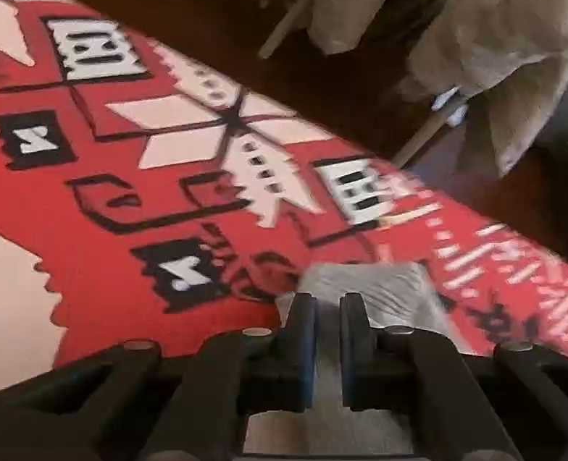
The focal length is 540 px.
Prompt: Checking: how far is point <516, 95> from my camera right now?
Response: In camera coordinates, point <516, 95> has a depth of 896 millimeters.

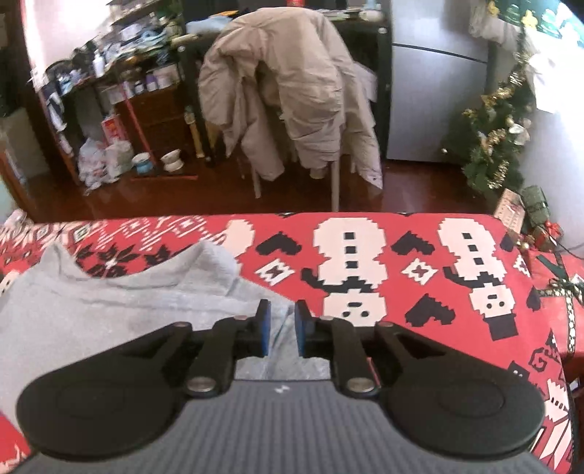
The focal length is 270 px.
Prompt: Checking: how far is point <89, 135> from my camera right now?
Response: In camera coordinates, point <89, 135> has a depth of 1766 millimeters.

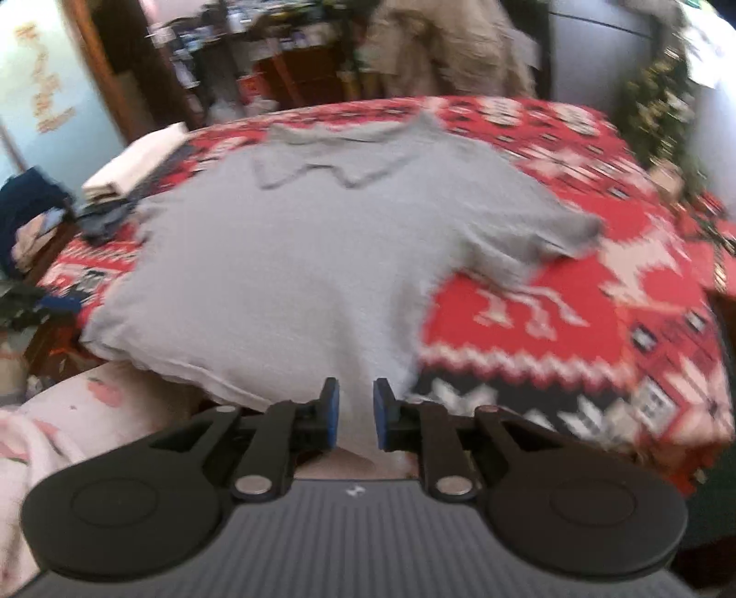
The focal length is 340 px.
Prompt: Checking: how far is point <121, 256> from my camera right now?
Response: In camera coordinates, point <121, 256> has a depth of 409 millimeters.

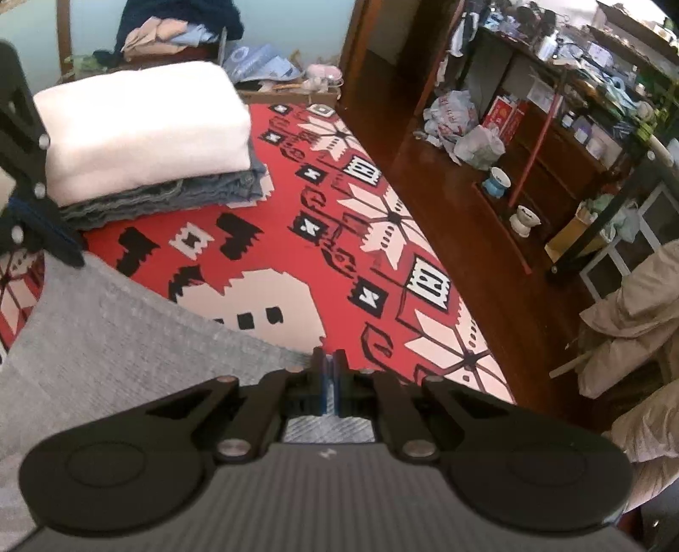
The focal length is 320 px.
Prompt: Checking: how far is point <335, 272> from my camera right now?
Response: In camera coordinates, point <335, 272> has a depth of 198 millimeters.

